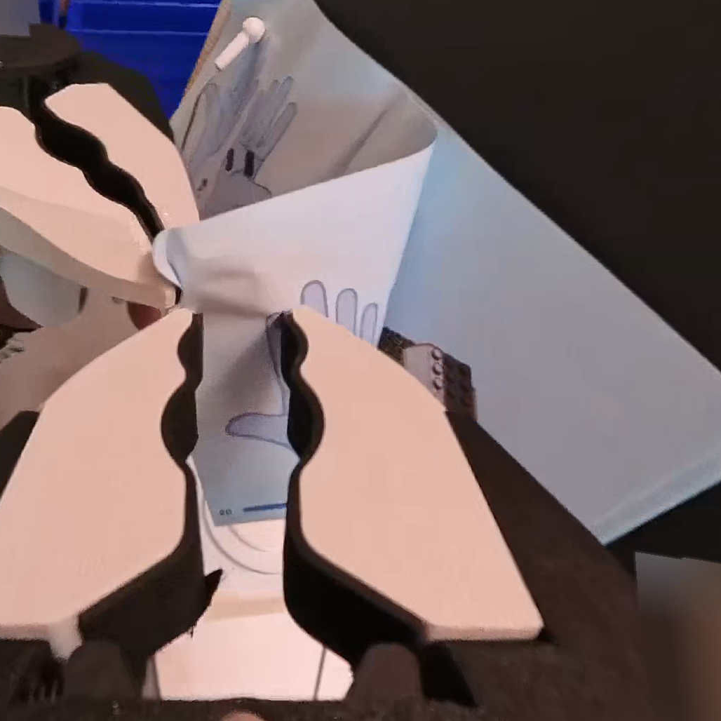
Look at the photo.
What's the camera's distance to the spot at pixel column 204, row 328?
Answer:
5.3 in.
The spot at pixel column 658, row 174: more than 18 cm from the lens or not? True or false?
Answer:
False.
